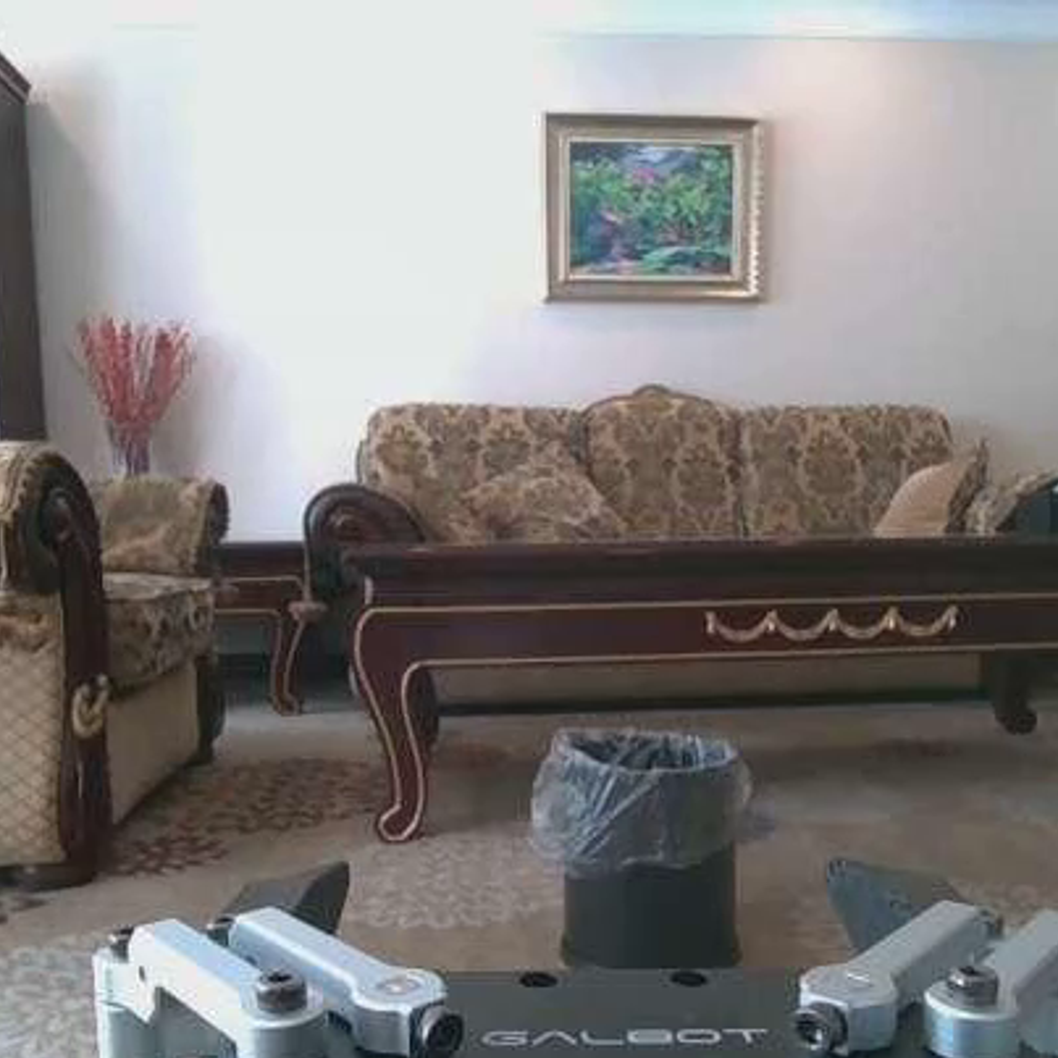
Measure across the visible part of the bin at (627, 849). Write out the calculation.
True span ≈ 23.1 cm
Endpoints: (542, 849), (733, 849)
Span in the image = 733 - 542 = 191 px
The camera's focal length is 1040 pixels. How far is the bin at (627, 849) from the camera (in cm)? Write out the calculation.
Distance from the camera = focal length · true span / span in the image = 1040 · 23.1 / 191 = 125.8 cm
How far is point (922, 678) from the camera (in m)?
3.039
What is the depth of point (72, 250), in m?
3.603
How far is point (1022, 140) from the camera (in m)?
3.823
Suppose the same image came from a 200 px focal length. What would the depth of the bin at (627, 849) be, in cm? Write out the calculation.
Distance from the camera = focal length · true span / span in the image = 200 · 23.1 / 191 = 24.2 cm
